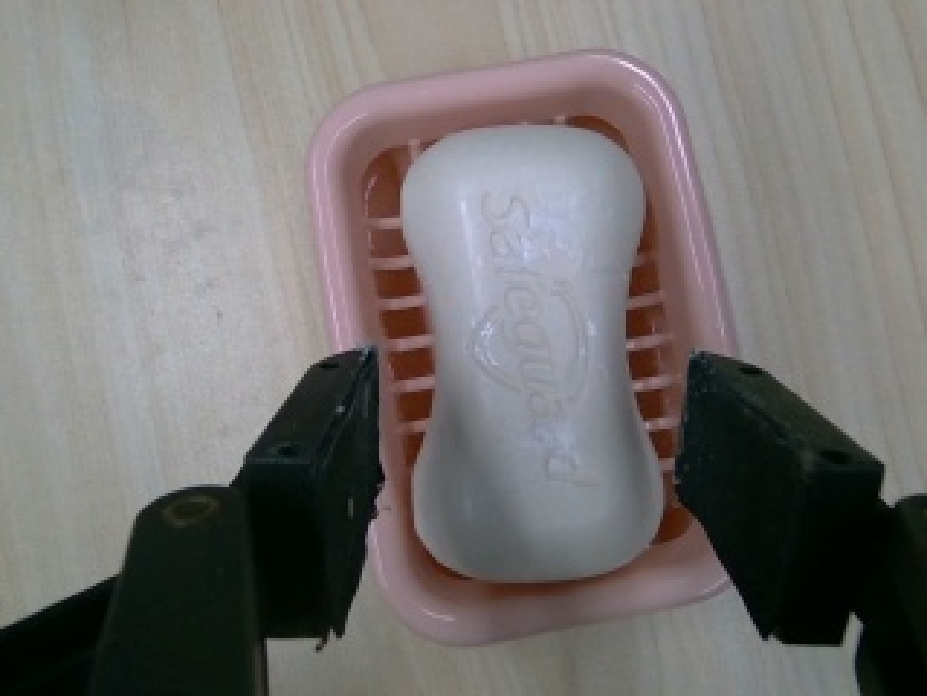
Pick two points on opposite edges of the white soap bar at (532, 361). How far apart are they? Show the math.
True size ~ 9.1 cm
Edges: (525, 125), (540, 580)
Size in the image = sqrt((540 - 525)**2 + (580 - 125)**2) = 455 px
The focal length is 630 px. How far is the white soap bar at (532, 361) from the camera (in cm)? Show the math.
Distance from the camera = focal length * true size / size in the image = 630 * 9.1 / 455 = 12.6 cm
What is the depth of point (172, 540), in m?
0.06
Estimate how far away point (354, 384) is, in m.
0.09
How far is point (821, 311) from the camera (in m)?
0.17
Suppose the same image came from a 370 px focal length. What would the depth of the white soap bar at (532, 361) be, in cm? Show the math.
Distance from the camera = focal length * true size / size in the image = 370 * 9.1 / 455 = 7.4 cm
